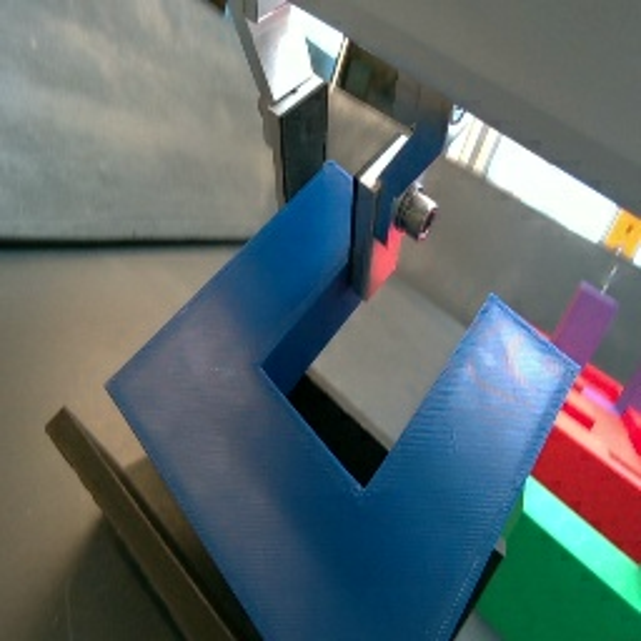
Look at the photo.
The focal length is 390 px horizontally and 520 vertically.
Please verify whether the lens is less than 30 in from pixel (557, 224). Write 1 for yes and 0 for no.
1

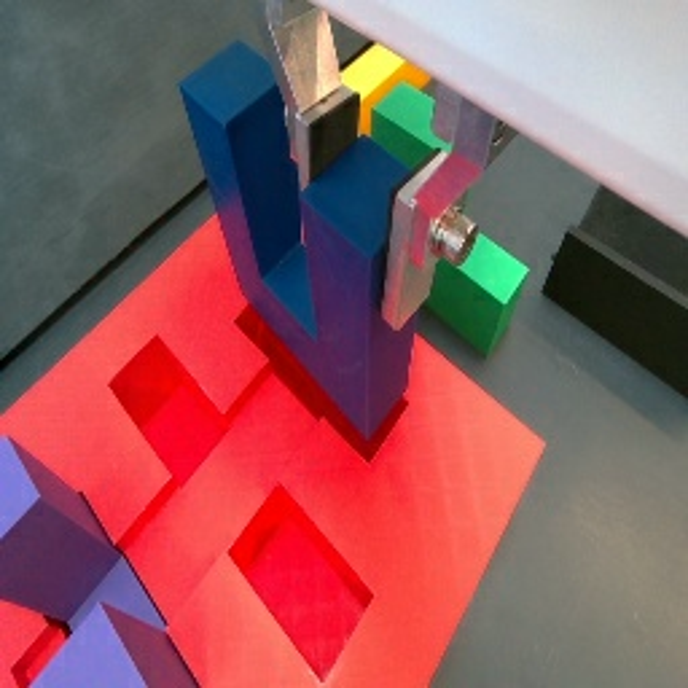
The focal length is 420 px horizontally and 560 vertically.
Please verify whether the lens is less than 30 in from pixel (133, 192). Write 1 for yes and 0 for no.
1

